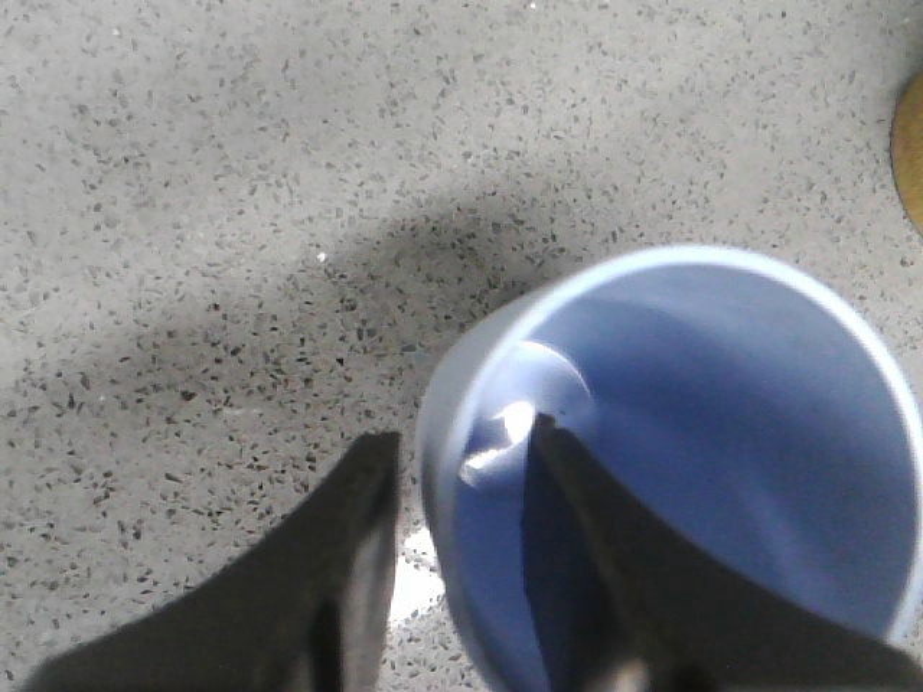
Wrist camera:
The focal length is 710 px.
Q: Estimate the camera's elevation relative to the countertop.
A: 20.1 cm
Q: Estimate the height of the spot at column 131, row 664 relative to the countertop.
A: 13.2 cm
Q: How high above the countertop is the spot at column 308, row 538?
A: 11.4 cm
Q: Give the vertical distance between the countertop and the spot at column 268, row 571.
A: 12.0 cm
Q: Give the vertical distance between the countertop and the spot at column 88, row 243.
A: 0.0 cm
